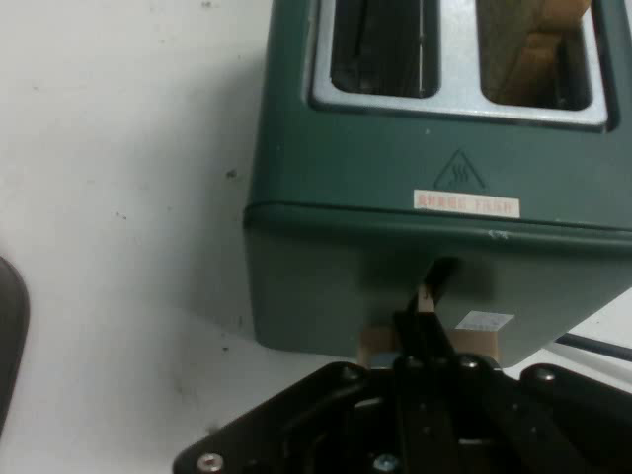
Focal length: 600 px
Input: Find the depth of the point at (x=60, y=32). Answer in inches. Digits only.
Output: 15.3
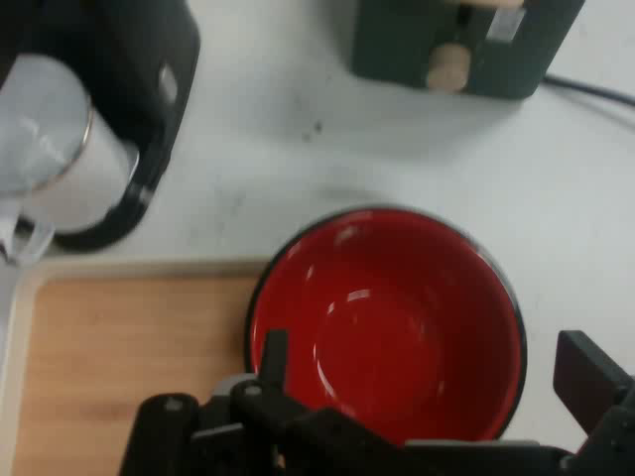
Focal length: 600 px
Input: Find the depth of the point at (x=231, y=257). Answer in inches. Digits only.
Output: 16.2
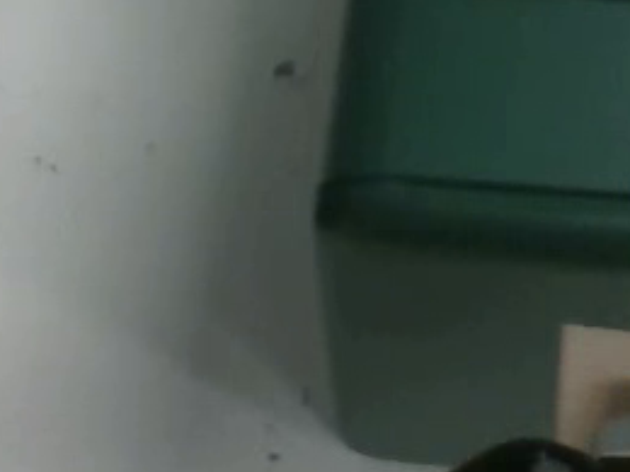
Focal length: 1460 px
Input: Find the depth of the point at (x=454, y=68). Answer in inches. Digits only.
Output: 8.8
